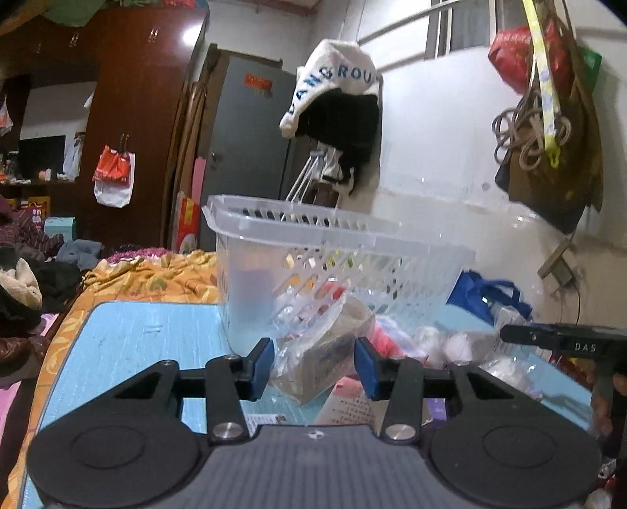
direct distance the spot at pixel (528, 167)–the spot at pixel (194, 355) (centimetres):
67.5
the spot at pixel (194, 355) camera range (centimetres):
23.9
distance between the spot at pixel (219, 389) and the spot at pixel (124, 144) (centimetres):
246.1
